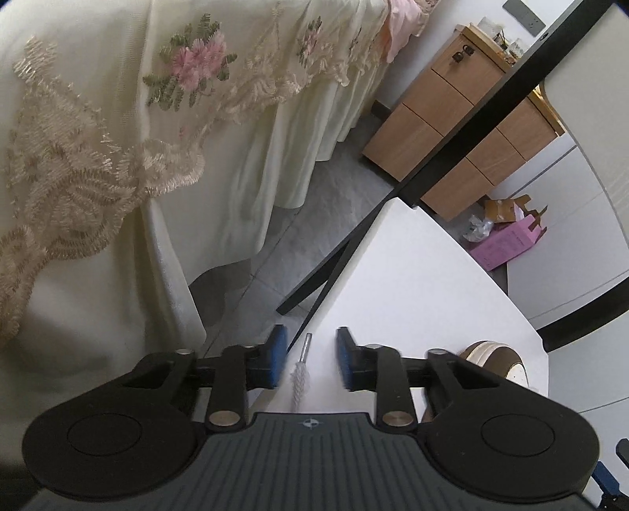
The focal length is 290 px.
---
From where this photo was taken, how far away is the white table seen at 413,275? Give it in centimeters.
about 24.8 cm

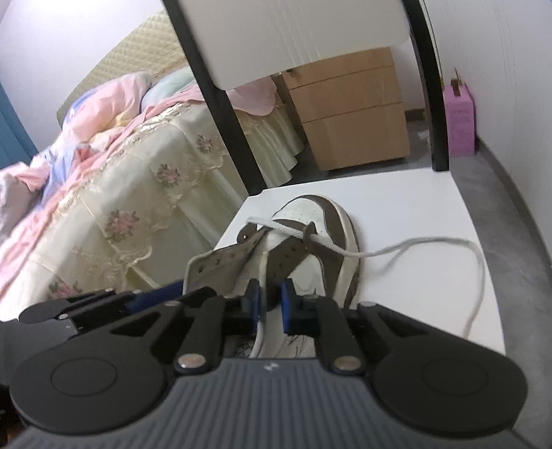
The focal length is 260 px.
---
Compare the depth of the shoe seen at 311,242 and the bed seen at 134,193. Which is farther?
the bed

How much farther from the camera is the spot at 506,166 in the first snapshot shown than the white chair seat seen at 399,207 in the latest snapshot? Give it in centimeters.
40.6 cm

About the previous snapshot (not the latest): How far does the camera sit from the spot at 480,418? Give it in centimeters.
about 5.4 cm

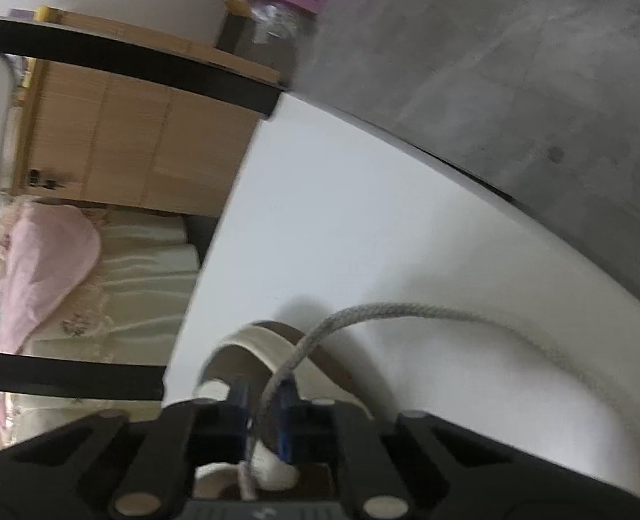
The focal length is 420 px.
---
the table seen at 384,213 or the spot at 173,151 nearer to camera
the table seen at 384,213

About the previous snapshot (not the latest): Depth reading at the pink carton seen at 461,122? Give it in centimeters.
about 78.3 cm

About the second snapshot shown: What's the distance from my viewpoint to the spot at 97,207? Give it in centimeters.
about 36.7 cm

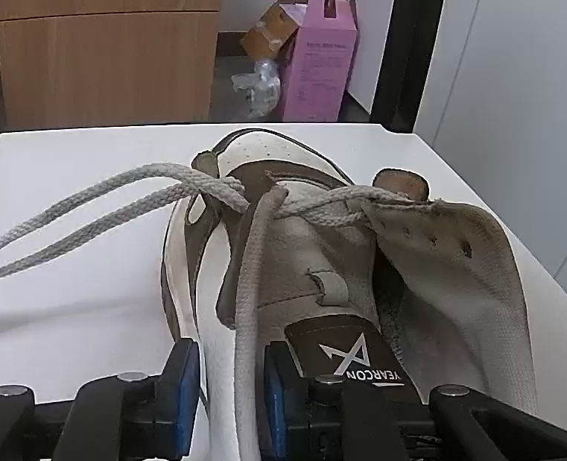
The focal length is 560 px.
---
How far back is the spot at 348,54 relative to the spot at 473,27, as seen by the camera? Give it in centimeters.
about 30.9 cm

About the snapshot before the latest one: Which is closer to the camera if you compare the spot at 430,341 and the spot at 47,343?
the spot at 430,341

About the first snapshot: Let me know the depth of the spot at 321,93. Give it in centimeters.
about 34.9 cm

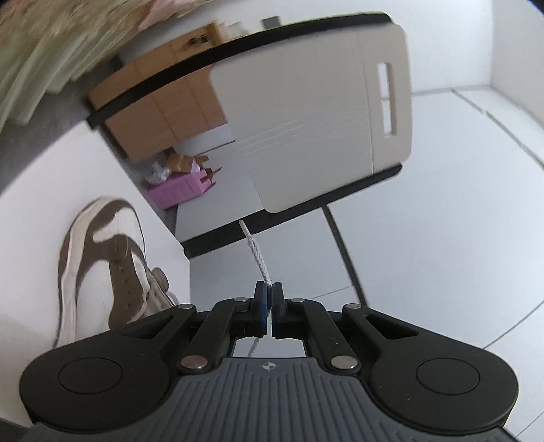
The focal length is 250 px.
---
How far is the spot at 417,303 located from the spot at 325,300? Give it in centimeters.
about 28.6 cm

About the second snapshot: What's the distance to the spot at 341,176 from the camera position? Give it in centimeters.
about 108.2 cm

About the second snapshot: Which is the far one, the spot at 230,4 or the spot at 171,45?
the spot at 171,45

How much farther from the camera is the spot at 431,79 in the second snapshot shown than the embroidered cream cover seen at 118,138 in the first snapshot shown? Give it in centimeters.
15.2 cm

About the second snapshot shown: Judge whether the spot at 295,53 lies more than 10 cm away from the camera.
yes

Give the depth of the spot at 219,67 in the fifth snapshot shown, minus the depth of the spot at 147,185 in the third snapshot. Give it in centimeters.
-59.5 cm

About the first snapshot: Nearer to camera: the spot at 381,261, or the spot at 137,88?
the spot at 137,88

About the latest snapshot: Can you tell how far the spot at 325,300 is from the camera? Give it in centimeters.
about 73.6 cm

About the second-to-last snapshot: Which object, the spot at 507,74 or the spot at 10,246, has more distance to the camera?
the spot at 507,74

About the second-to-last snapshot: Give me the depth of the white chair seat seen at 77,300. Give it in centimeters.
about 24.5 cm

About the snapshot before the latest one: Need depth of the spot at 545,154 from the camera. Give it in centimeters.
about 73.6 cm

